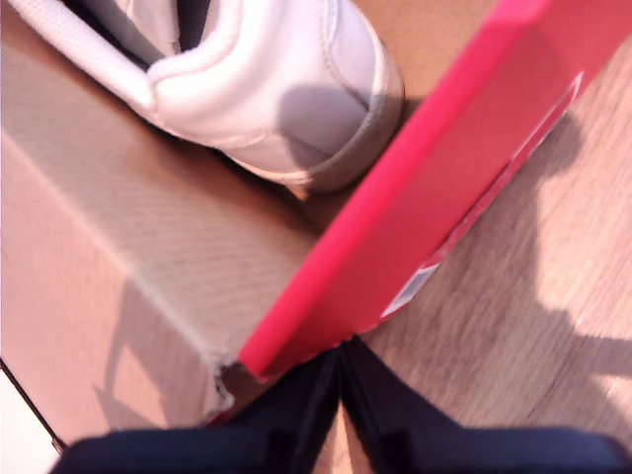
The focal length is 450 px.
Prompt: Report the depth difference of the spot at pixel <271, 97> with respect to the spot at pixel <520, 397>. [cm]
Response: -5.0

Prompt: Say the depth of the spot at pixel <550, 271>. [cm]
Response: 16.4

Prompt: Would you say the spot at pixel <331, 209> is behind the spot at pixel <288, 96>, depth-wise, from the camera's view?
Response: Yes.

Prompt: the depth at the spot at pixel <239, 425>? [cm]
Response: 8.0

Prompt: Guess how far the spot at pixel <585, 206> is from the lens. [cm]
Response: 16.0

